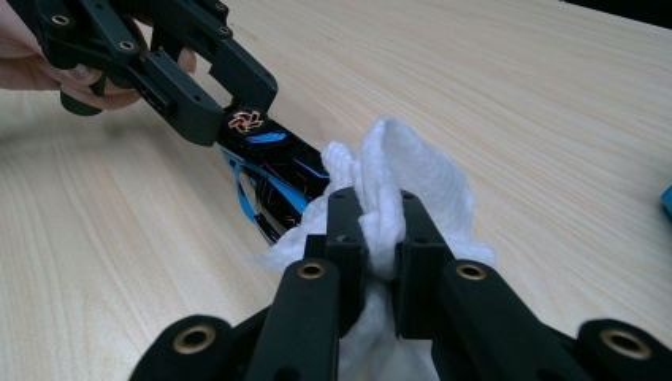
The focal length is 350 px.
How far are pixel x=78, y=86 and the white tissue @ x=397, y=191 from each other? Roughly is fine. 20 cm
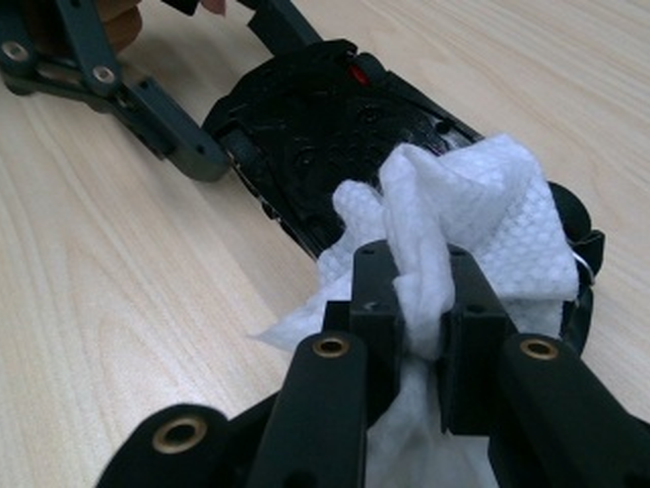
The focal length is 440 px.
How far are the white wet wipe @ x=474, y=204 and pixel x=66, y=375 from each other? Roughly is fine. 14 cm
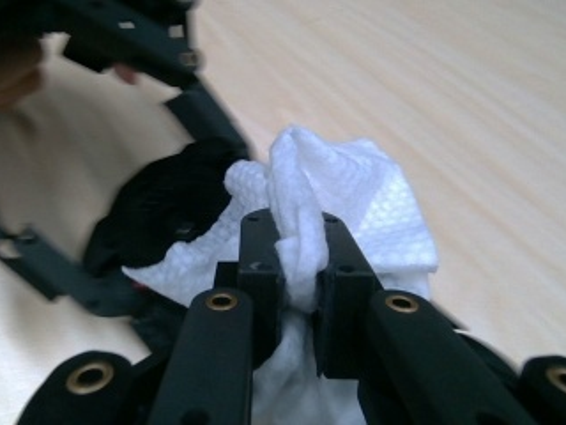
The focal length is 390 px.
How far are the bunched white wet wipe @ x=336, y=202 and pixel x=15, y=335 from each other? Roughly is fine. 12 cm
